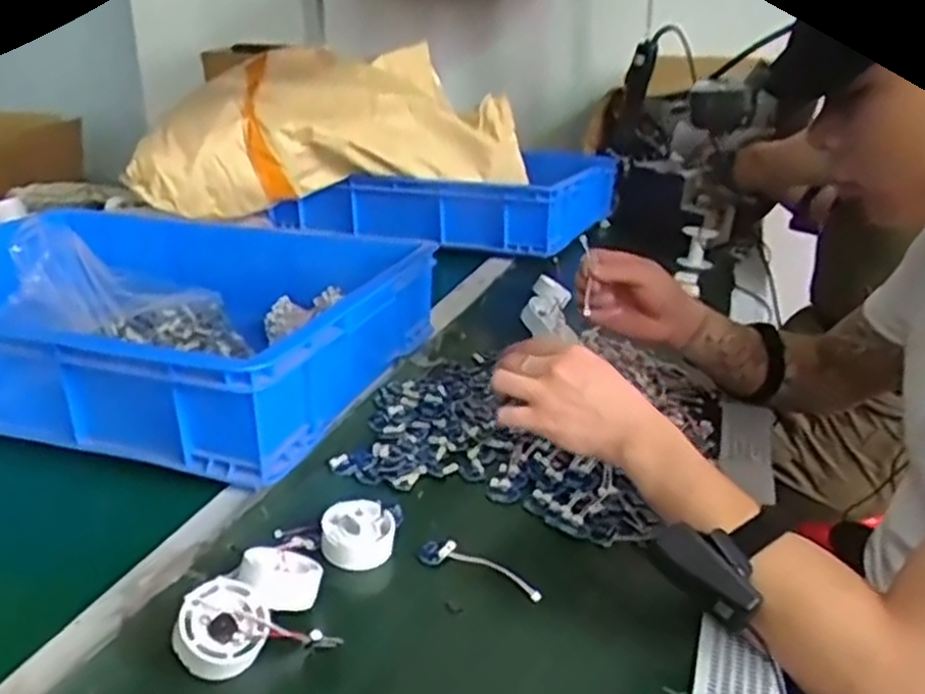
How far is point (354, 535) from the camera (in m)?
0.582
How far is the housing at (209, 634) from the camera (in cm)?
49.0
